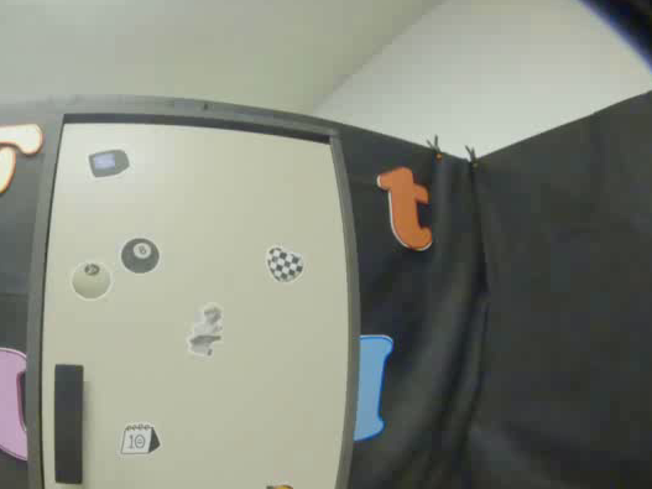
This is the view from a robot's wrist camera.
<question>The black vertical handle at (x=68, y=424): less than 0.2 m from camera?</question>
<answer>Nope</answer>
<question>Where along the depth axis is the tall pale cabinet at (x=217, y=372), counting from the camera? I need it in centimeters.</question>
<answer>Looks like 39.7 cm.</answer>
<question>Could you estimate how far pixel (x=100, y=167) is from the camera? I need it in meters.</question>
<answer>Maybe 0.420 m.</answer>
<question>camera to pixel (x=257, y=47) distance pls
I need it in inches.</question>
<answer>I'd say 96.6 in.</answer>
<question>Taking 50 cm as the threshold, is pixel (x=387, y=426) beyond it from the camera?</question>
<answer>Yep</answer>
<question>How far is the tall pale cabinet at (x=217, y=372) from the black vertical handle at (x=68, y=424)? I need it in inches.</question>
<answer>My estimate is 6.7 in.</answer>
